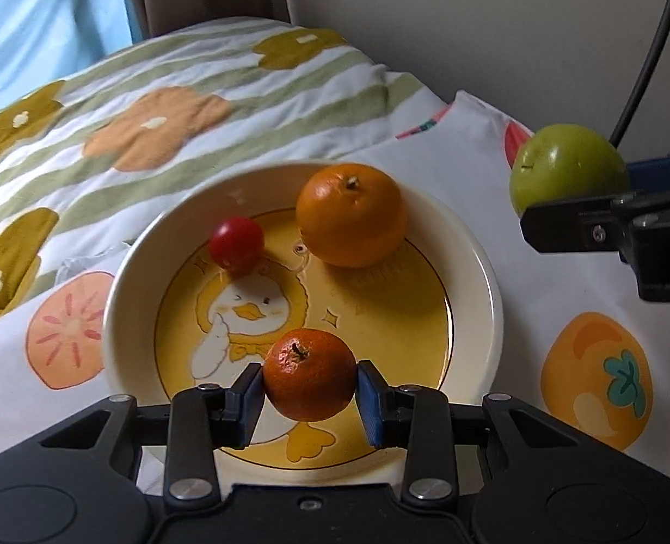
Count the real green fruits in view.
One
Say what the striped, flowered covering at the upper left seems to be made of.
Fabric
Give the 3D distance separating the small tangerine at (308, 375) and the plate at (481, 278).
Approx. 4.4 in
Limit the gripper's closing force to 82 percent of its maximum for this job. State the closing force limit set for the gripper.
The closing force limit is 82 percent of the gripper's maximum.
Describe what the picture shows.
A black gripper holds a small orange fruit over a cream and yellow plate with a duck design, with a larger orange fruit and a small red one on the plate and a green fruit off to the right, all on patterned fabric.
